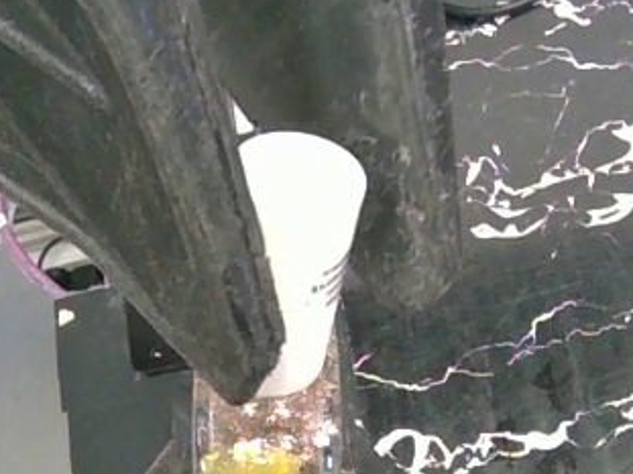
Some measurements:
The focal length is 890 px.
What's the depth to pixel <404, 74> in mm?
Approximately 106 mm
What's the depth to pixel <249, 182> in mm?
Approximately 103 mm
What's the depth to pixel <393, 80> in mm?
Approximately 106 mm
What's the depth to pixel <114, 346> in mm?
Approximately 457 mm
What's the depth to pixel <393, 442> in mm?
Approximately 404 mm
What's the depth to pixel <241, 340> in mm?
Approximately 98 mm
